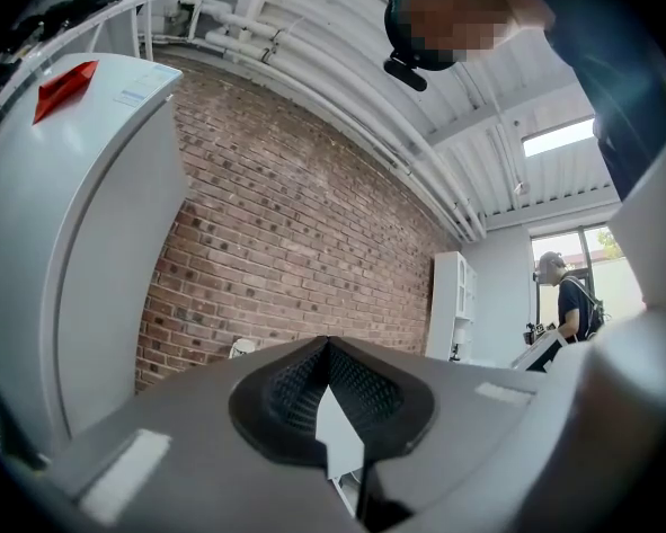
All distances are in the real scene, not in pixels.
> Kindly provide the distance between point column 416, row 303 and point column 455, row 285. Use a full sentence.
The estimated distance from point column 455, row 285 to point column 416, row 303 is 0.423 metres.
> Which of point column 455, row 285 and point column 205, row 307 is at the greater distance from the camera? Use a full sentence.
In terms of distance to the camera, between point column 455, row 285 and point column 205, row 307 the larger belongs to point column 455, row 285.
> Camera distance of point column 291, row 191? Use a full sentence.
In this image, the depth of point column 291, row 191 is roughly 0.875 metres.
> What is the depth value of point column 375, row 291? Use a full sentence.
Relative to the camera, point column 375, row 291 sits at a depth of 1.186 metres.
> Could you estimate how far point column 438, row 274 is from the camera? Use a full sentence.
Point column 438, row 274 has a depth from the camera of 1.589 metres.
